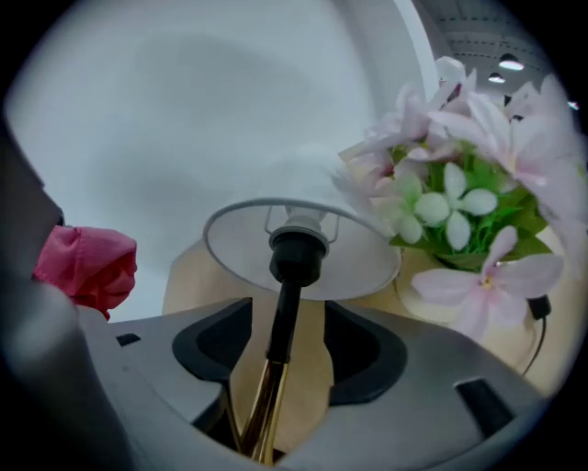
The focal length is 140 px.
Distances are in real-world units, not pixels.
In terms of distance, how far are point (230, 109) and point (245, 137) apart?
10.0 centimetres

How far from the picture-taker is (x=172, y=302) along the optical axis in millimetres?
257

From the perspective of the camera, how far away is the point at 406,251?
0.395 feet

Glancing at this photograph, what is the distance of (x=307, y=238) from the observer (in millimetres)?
101

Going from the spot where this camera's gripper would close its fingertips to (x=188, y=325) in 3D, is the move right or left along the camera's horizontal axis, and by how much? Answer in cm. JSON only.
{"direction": "left", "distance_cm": 3.8}

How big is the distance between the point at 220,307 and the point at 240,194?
44.2cm

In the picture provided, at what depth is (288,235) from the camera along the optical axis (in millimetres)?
102

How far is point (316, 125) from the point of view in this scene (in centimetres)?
46.1

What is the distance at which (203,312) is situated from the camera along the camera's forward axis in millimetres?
60

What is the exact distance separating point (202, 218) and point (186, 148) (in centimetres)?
22.7

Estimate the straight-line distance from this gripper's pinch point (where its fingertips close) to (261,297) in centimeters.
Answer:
7.5

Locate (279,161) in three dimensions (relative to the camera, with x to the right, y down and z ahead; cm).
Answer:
(-4.2, -26.0, 46.4)

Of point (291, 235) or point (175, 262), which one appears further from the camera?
point (175, 262)

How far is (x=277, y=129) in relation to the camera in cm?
40.8

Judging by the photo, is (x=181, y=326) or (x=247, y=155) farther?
(x=247, y=155)

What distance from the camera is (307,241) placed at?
10.0 centimetres

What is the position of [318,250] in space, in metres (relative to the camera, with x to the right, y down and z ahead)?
(0.020, 0.012, 0.101)

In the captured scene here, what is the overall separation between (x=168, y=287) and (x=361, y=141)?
1.000 m

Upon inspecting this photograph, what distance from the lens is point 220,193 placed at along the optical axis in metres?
0.418

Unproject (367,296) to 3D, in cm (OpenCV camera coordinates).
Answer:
(9.1, 7.6, 14.7)

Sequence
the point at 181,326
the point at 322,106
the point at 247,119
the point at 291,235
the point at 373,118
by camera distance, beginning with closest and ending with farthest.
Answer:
the point at 181,326, the point at 291,235, the point at 247,119, the point at 322,106, the point at 373,118

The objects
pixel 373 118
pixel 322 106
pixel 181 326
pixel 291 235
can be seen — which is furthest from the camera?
pixel 373 118

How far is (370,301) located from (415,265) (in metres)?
0.069

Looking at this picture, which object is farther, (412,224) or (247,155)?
(247,155)

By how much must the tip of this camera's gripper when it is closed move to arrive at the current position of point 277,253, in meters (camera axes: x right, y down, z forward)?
(-0.003, -0.039, -0.007)

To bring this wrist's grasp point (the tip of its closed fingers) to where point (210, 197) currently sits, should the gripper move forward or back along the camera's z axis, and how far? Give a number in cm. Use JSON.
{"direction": "forward", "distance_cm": 30.1}

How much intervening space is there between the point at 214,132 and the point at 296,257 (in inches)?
17.94
